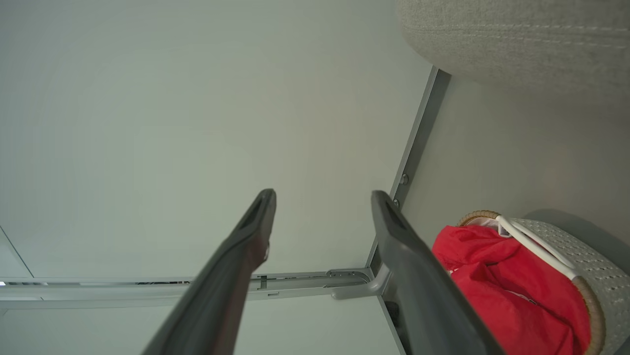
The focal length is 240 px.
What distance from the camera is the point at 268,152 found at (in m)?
0.656

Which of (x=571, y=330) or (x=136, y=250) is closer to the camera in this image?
(x=571, y=330)

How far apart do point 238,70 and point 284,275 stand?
2.356 feet

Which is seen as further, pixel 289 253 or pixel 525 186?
pixel 289 253

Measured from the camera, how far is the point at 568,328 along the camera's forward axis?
0.270 meters

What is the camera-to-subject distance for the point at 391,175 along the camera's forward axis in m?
0.758

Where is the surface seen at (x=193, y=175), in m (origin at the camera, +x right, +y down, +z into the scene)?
(-0.329, -0.004, 0.650)

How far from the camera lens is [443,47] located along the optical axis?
0.810 feet

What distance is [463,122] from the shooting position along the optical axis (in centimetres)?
60.2

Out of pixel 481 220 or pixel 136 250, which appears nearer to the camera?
pixel 481 220

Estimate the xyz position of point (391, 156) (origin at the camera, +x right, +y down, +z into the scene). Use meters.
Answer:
(0.231, -0.061, 0.725)

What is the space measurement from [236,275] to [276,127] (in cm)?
58.2

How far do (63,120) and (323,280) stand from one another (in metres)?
0.900

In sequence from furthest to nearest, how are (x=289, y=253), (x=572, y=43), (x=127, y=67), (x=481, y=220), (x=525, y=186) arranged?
(x=289, y=253)
(x=127, y=67)
(x=525, y=186)
(x=481, y=220)
(x=572, y=43)

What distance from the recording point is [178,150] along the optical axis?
61.0 cm

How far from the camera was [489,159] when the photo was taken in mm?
526

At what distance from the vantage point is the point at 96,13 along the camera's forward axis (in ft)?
1.464

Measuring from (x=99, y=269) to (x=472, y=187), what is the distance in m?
1.126

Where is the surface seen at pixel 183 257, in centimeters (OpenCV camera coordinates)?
(-43.3, 26.7, 78.7)

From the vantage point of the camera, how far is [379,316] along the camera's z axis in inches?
30.29

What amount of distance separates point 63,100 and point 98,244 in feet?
1.433

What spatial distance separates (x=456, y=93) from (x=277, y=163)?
0.516 metres

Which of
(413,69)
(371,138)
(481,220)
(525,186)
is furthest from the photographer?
(371,138)
